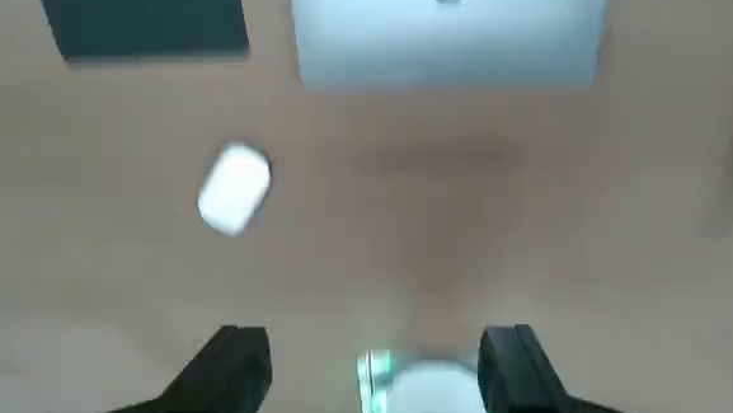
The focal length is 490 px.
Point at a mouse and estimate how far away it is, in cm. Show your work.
Pixel: (235, 189)
Edge pixels: (208, 174), (261, 203)
Size in pixels = sqrt((261 - 208)**2 + (203 - 174)**2) = 60 px
Actual size ~ 6.7 cm
Distance = focal length * actual size / size in pixels = 490 * 6.7 / 60 = 54.7 cm
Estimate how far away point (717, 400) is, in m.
0.71
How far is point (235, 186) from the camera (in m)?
0.55
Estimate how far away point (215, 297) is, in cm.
65.9
